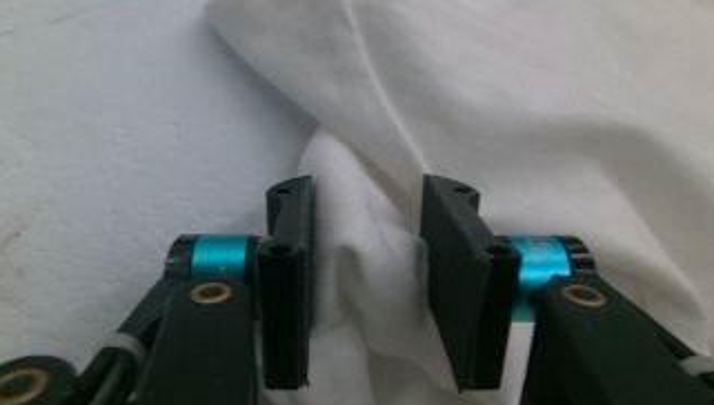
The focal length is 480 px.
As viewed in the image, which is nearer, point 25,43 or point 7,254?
point 7,254

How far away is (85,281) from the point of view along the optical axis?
0.095 m

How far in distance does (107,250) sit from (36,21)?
0.073m

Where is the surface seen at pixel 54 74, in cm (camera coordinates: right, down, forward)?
(-7.7, -3.3, 11.9)

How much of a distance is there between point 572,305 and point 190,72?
110mm

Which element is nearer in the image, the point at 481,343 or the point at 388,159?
the point at 481,343

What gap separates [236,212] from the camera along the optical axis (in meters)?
0.114

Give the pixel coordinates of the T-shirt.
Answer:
[563,90]

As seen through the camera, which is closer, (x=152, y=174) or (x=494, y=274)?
(x=494, y=274)

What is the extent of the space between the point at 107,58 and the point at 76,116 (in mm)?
21

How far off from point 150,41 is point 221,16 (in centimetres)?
2.1

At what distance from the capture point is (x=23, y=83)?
0.115 meters

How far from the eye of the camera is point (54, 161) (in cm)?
10.7

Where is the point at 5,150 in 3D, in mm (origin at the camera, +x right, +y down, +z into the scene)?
(-80, -12, 105)

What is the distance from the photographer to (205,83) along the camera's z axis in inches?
5.14

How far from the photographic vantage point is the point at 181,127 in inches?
4.76

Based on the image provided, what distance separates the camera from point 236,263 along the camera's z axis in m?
0.081

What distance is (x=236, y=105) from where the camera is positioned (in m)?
0.130
